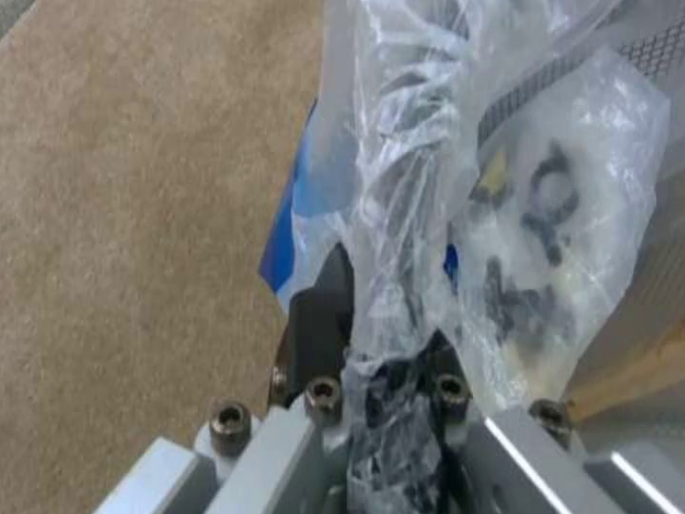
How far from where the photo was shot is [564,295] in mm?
169

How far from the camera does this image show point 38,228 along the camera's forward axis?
42.2 centimetres

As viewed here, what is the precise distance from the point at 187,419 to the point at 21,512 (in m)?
0.130

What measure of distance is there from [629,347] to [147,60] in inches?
20.28

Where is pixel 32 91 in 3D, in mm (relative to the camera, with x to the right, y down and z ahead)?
(-337, -136, 488)

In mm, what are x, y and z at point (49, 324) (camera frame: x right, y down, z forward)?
(-256, 44, 386)

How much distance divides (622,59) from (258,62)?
44.8 centimetres

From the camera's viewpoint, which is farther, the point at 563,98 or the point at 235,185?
the point at 235,185

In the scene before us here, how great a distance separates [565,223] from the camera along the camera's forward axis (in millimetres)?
172

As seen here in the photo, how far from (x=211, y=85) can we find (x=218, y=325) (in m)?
0.228

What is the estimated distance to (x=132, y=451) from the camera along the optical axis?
35.6 centimetres

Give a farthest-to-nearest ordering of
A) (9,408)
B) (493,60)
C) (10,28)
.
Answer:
(10,28)
(9,408)
(493,60)

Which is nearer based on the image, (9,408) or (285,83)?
(9,408)

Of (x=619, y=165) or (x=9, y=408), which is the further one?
(x=9, y=408)

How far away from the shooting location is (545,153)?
0.174m

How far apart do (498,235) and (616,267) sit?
39 millimetres

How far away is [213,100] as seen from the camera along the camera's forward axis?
51.8 centimetres

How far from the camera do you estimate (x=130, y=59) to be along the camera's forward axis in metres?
0.527

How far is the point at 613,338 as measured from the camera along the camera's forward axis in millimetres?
215

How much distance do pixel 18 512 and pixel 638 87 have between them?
16.63 inches

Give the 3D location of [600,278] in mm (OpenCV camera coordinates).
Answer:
(88, 6, 165)

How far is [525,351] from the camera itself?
0.559ft

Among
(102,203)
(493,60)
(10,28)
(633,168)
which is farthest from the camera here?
(10,28)
